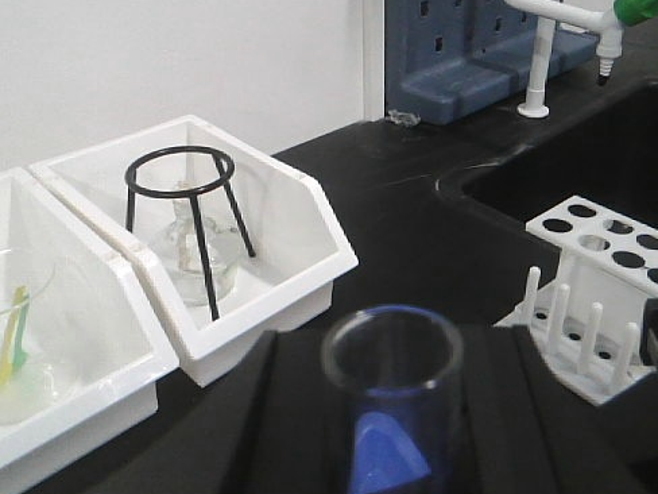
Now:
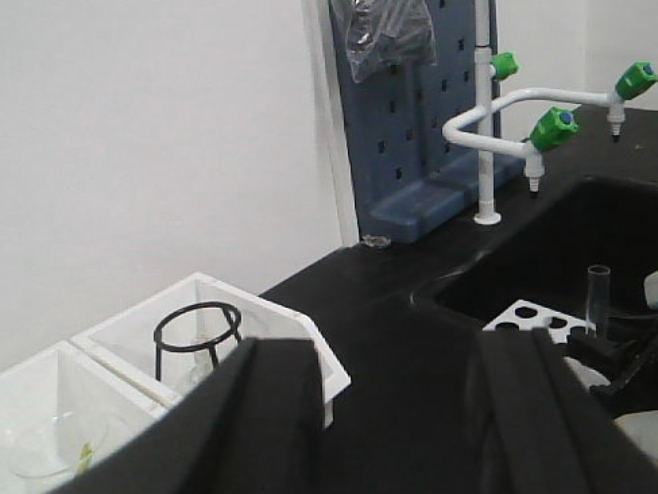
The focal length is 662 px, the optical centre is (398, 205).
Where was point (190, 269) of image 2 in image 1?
[184, 111]
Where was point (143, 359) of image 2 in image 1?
[114, 204]
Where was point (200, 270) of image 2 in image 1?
[194, 113]
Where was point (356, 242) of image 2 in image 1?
[380, 116]
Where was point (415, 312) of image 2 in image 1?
[440, 200]
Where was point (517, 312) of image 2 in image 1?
[570, 209]
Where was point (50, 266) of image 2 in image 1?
[12, 77]
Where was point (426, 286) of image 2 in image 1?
[455, 174]
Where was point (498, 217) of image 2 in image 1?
[545, 111]
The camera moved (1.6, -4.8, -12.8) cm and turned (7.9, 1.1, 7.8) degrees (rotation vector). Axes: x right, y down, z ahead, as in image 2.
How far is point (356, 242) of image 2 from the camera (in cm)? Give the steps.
Same point in image 1: (380, 116)
Lens distortion: small
Corrected for the turn = (380, 116) rotated by (-7.9, -1.1, -7.8) degrees = (362, 212)
Shift in y = 212 - 242 = -30 px
Pixels from centre = 212 - 205 = 7 px
Depth = (focal length * move down - pixels from centre * move ahead) / shift = (662 * (-4.8) - 7 * (-12.8)) / (-30) = (-3177.6 - (-89.6)) / (-30) = -3088 / (-30) = 102.9 cm
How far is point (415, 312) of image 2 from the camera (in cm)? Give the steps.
Same point in image 1: (440, 200)
Lens distortion: small
Corrected for the turn = (440, 200) rotated by (-7.9, -1.1, -7.8) degrees = (433, 287)
Shift in y = 287 - 312 = -25 px
Pixels from centre = 287 - 205 = 82 px
Depth = (focal length * move down - pixels from centre * move ahead) / shift = (662 * (-4.8) - 82 * (-12.8)) / (-25) = (-3177.6 - (-1049.6)) / (-25) = -2128 / (-25) = 85.1 cm
